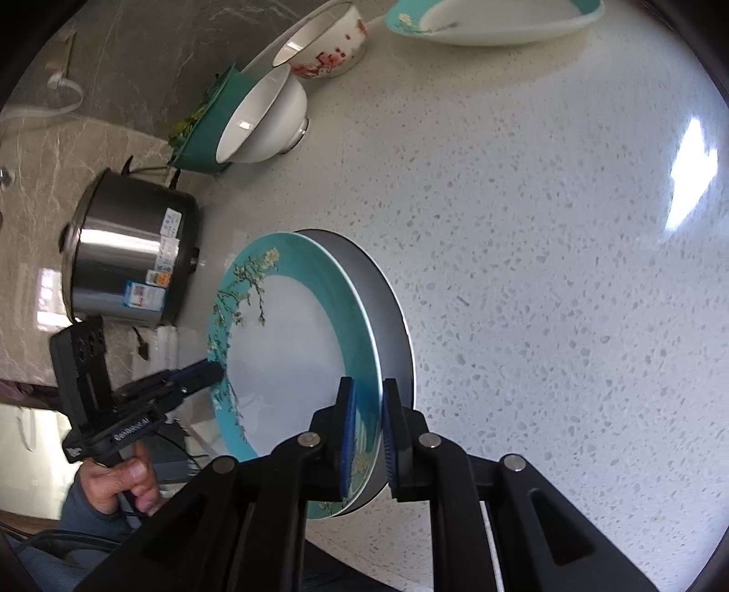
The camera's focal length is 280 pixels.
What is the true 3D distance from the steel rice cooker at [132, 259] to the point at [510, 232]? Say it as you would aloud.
seventeen inches
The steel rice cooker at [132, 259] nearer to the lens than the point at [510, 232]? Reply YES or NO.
NO
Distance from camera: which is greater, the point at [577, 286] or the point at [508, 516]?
the point at [577, 286]
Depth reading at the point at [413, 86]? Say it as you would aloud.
six inches
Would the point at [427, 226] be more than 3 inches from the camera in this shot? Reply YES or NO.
YES
